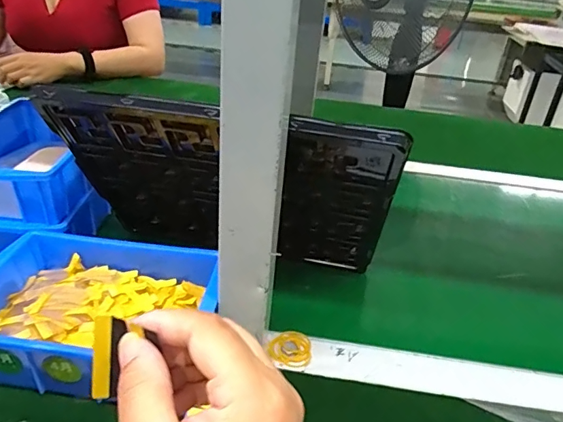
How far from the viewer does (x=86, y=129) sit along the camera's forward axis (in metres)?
0.39

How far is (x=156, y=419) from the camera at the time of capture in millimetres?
166

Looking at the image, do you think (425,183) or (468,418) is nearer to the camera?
(468,418)

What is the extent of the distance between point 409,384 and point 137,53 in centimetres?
98.4

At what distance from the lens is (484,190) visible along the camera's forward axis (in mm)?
733

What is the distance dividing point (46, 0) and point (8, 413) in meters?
1.05

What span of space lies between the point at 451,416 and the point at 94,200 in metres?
0.43

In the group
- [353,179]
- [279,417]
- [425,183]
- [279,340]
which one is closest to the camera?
[279,417]

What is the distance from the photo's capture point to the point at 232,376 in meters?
0.17

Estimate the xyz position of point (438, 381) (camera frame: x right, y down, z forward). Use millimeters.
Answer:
(139, 151, 402)

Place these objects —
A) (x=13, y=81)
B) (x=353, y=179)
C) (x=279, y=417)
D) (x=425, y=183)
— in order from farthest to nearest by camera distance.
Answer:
(x=13, y=81)
(x=425, y=183)
(x=353, y=179)
(x=279, y=417)

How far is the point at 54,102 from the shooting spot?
0.36 meters

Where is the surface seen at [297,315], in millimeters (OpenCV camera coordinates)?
(17, 109, 476)

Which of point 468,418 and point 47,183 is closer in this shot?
point 468,418

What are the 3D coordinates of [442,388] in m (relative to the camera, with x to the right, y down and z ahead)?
(0.141, 0.155, 0.397)

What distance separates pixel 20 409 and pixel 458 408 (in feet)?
1.15

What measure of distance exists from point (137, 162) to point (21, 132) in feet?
0.82

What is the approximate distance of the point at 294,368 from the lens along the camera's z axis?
0.40 meters

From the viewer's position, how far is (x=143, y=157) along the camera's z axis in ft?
1.36

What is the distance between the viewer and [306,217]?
46.7 cm

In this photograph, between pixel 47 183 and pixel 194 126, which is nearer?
pixel 194 126

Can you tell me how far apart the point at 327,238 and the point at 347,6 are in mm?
988

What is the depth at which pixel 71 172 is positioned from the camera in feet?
1.54
